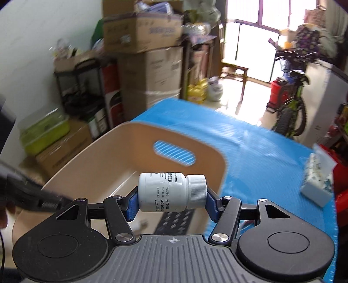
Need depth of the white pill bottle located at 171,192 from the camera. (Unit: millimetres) ~110 mm
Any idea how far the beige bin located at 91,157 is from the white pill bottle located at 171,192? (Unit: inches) ~7.4 in
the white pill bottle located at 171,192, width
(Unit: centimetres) ~2.9 cm
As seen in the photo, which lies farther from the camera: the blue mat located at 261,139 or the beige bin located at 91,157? The blue mat
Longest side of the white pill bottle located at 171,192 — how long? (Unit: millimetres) ~49 mm
